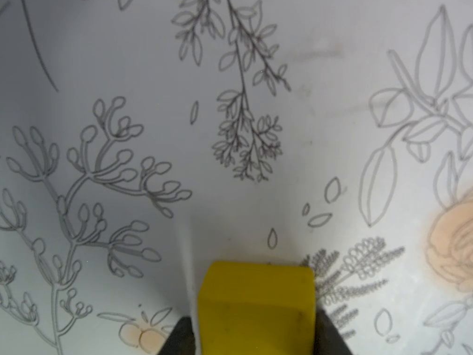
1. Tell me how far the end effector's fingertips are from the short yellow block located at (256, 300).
About 0.021 m
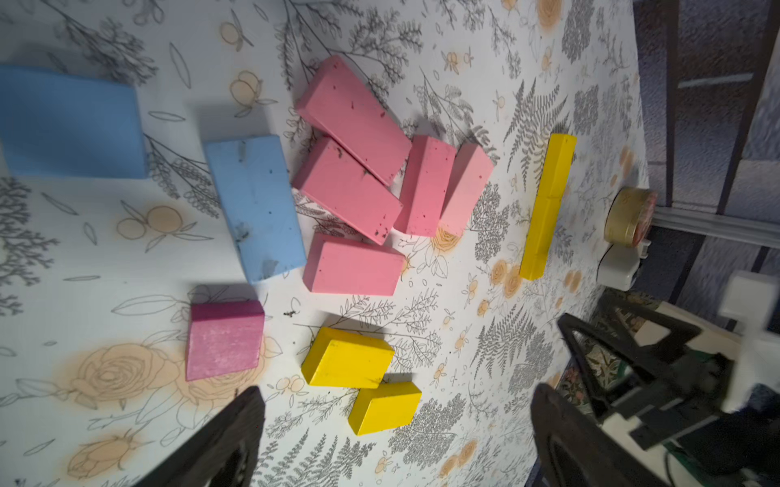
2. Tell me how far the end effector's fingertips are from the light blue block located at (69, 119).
About 0.131 m
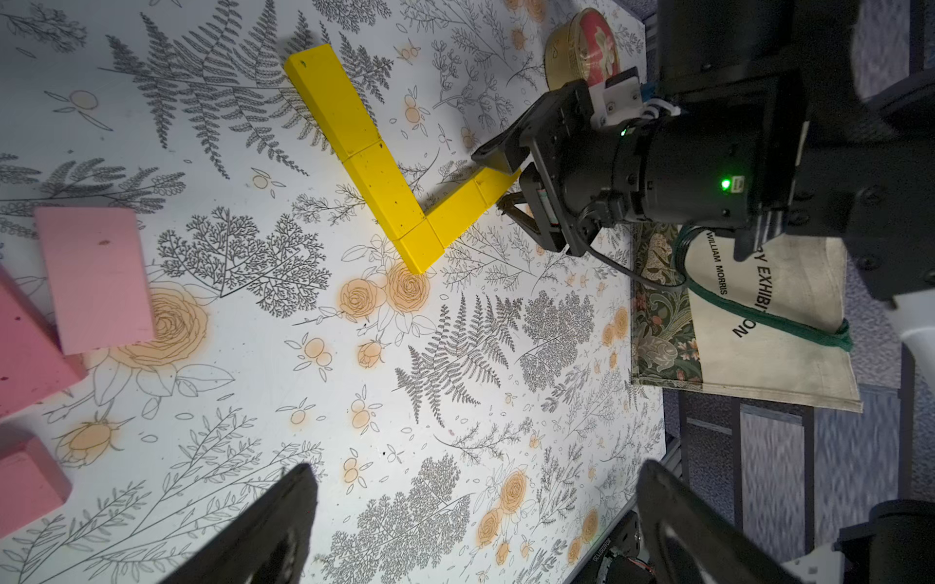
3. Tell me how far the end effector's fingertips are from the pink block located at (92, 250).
About 0.188 m
